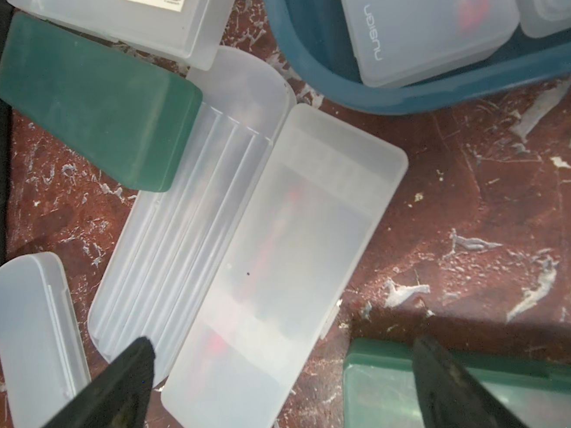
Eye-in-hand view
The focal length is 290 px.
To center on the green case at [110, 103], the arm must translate left.
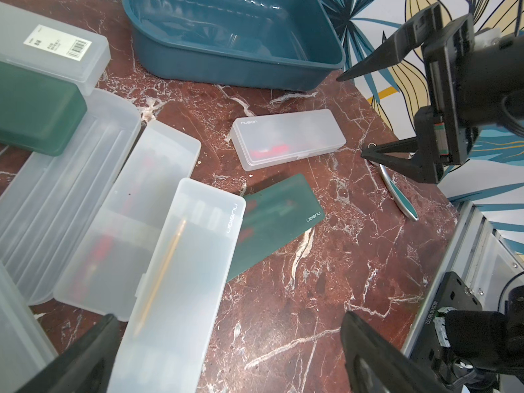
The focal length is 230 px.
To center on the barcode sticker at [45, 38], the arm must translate left.
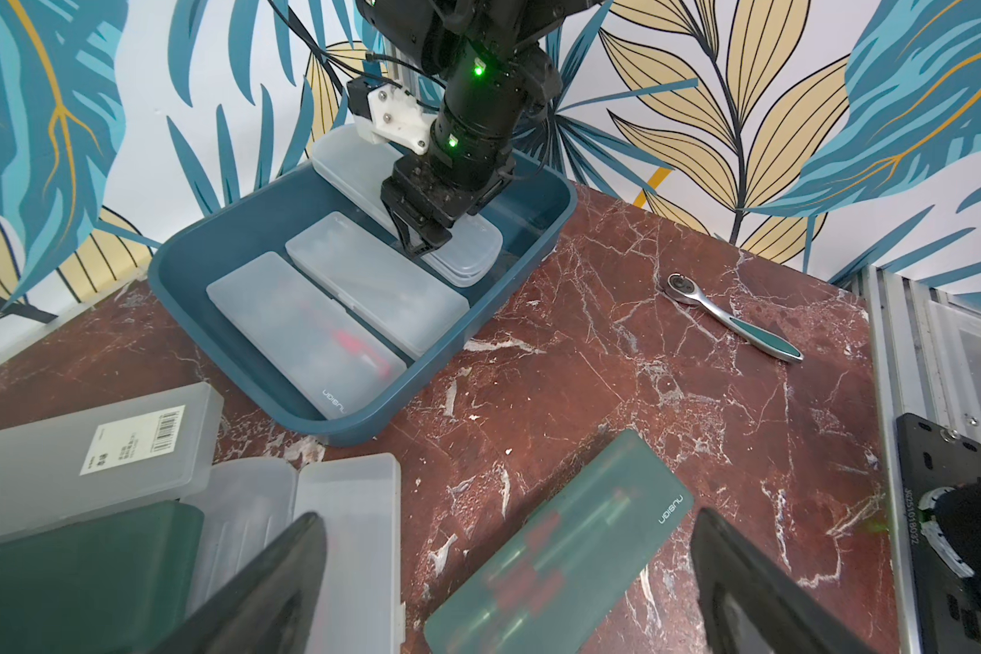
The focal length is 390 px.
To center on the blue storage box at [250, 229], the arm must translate left.
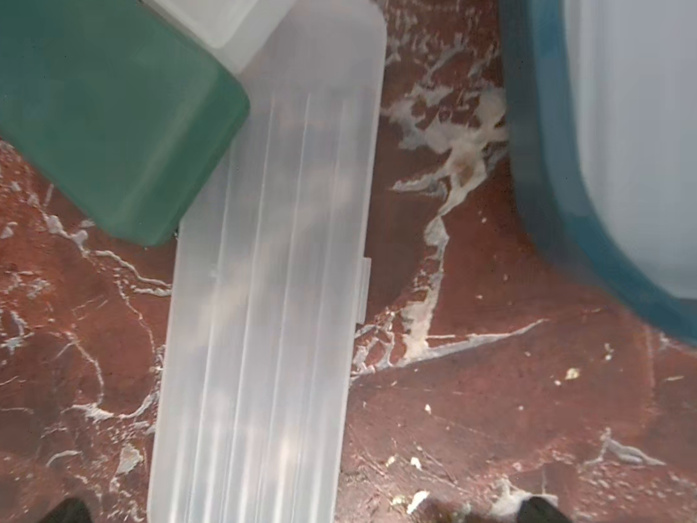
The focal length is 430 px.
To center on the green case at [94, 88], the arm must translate left.
